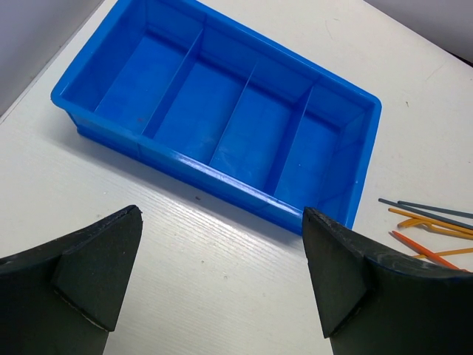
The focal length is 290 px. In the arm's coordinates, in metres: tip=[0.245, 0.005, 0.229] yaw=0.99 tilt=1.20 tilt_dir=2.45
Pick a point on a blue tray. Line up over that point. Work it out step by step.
Blue tray: pixel (176, 86)
Going straight down, the gripper lands at: (179, 245)
Gap right in the picture ~ -0.017 m
Gap up in the picture ~ 0.195 m
Picture right, in the arm's axes = (cos(yaw), sin(yaw)) = (cos(0.99), sin(0.99)) = (0.549, 0.836)
Picture up, in the arm's axes = (-sin(yaw), cos(yaw)) = (-0.836, 0.549)
Move = gap right * picture right + gap up * picture up = -0.017 * (0.549, 0.836) + 0.195 * (-0.836, 0.549) = (-0.172, 0.093) m
Target = tip + move = (0.245, 0.005) + (-0.172, 0.093) = (0.073, 0.098) m
Length of the move = sqrt((-0.172)**2 + 0.093**2) = 0.196 m
Lined up before the move (within 0.02 m)? 0.196 >= 0.02, so no
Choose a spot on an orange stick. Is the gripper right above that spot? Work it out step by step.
Orange stick: pixel (416, 247)
Going straight down, the gripper lands at: (179, 245)
Gap right in the picture ~ 0.344 m
Gap up in the picture ~ 0.002 m
Picture right, in the arm's axes = (cos(yaw), sin(yaw)) = (cos(0.99), sin(0.99)) = (0.549, 0.836)
Picture up, in the arm's axes = (-sin(yaw), cos(yaw)) = (-0.836, 0.549)
Move = gap right * picture right + gap up * picture up = 0.344 * (0.549, 0.836) + 0.002 * (-0.836, 0.549) = (0.187, 0.289) m
Target = tip + move = (0.245, 0.005) + (0.187, 0.289) = (0.432, 0.294) m
Length of the move = sqrt(0.187**2 + 0.289**2) = 0.344 m
Lined up (within 0.02 m)? 0.344 >= 0.02, so no
